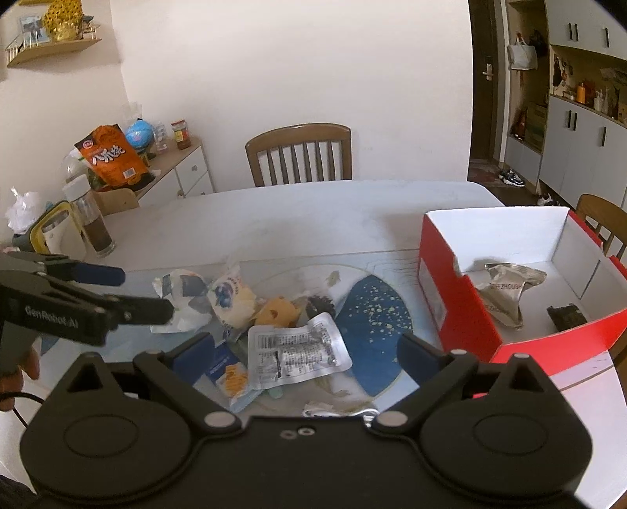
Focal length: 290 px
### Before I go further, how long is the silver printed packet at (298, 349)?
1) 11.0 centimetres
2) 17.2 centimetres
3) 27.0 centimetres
1) 11.0 centimetres

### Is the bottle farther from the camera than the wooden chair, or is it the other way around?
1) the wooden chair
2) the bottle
1) the wooden chair

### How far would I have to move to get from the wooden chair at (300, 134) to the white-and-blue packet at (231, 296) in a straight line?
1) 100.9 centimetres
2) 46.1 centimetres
1) 100.9 centimetres

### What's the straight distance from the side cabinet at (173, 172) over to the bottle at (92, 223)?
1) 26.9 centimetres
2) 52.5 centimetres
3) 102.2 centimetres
2) 52.5 centimetres

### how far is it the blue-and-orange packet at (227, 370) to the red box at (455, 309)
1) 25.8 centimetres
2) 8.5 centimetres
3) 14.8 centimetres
1) 25.8 centimetres

